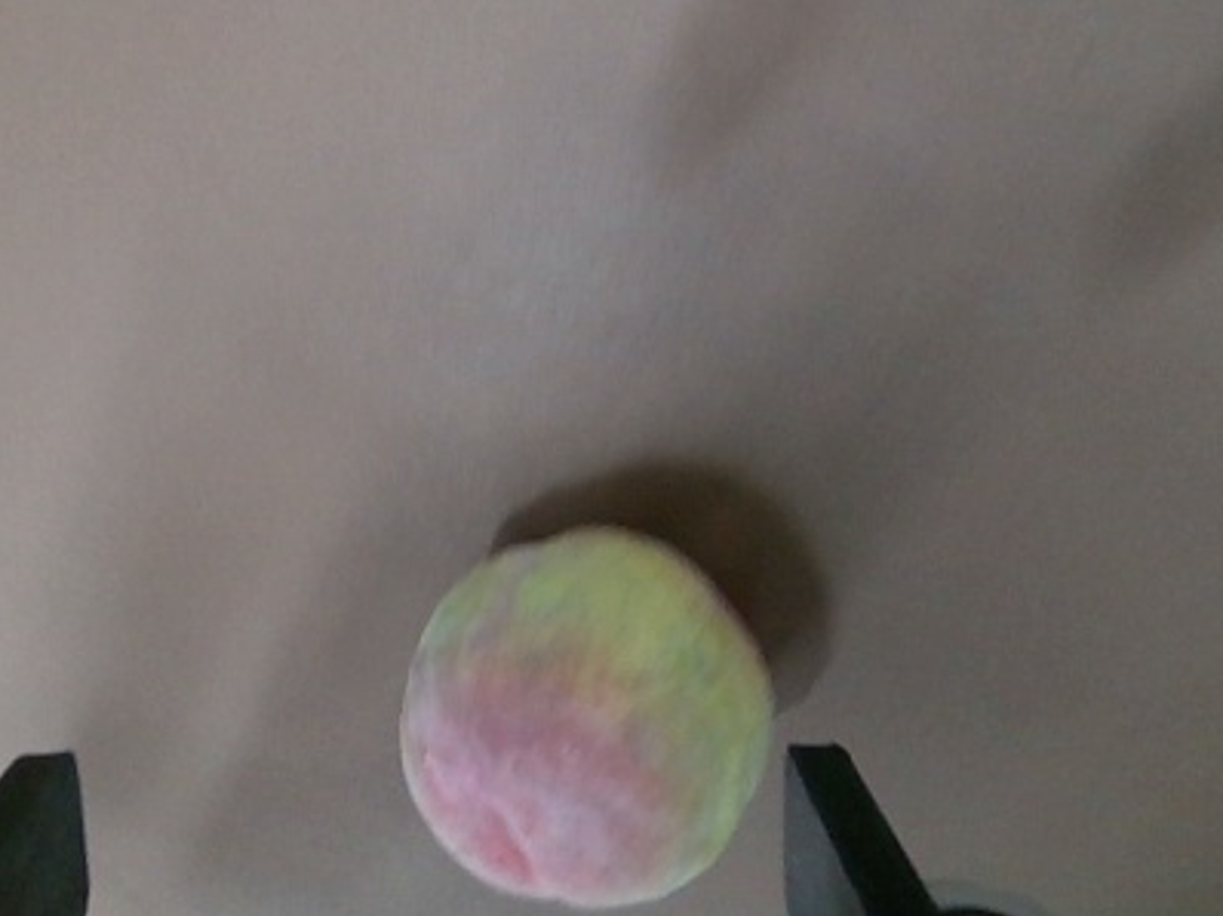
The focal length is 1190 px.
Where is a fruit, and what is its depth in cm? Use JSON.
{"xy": [588, 714], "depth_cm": 21.7}
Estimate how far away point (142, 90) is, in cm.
26.6
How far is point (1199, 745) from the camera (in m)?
0.239
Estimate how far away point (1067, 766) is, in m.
0.251
